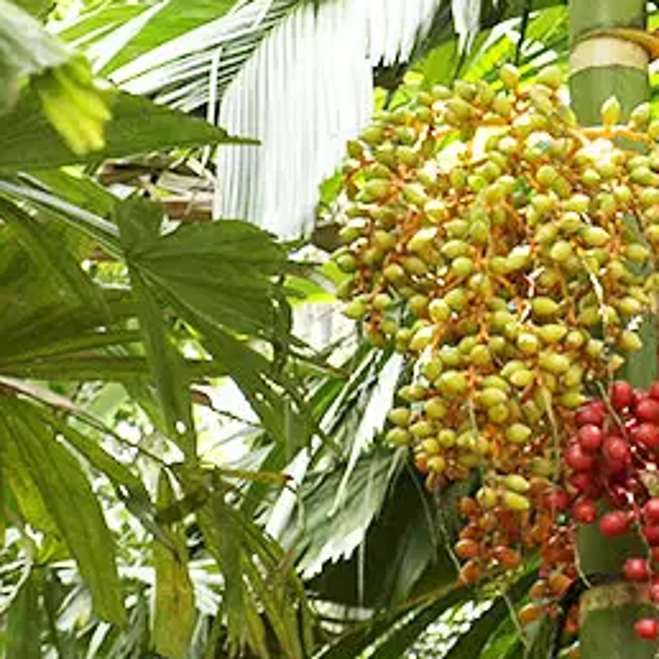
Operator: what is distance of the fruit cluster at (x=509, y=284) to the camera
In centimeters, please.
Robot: 219.9 cm
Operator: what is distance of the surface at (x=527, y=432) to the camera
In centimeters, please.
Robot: 215.5 cm
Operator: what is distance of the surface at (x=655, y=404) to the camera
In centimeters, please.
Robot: 220.5 cm
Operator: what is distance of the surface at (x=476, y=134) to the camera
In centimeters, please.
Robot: 228.3 cm
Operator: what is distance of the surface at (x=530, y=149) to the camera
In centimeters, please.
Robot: 221.7 cm
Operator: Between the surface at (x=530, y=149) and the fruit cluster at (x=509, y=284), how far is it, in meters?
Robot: 0.091 m
